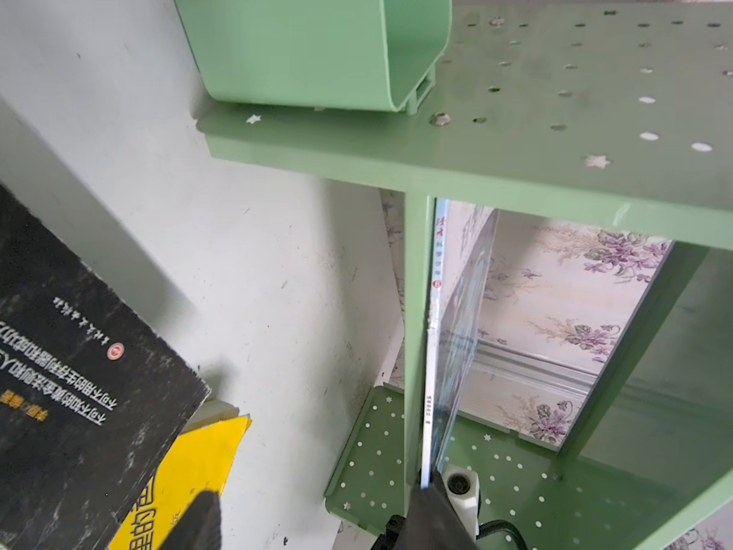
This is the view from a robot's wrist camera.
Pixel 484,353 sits 82 centimetres from the camera.
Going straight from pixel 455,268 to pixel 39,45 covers 21 centimetres.
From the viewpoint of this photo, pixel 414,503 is 11 centimetres away.
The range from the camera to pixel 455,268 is 23 centimetres.
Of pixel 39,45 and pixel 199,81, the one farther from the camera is pixel 199,81.
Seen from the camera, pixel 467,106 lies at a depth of 19 centimetres.
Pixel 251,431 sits 32 centimetres from the camera.
